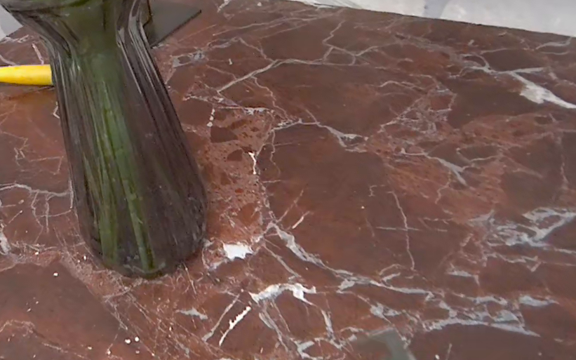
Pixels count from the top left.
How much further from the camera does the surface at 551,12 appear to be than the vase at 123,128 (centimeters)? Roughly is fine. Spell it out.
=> twenty-eight centimetres
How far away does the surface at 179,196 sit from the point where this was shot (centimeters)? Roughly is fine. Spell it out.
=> thirty-three centimetres
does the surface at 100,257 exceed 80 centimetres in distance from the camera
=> no
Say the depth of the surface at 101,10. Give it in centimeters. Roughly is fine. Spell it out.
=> twenty-two centimetres
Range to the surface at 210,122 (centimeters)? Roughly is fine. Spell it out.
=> forty-eight centimetres
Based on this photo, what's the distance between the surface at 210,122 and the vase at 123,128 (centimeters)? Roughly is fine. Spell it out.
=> twenty-one centimetres
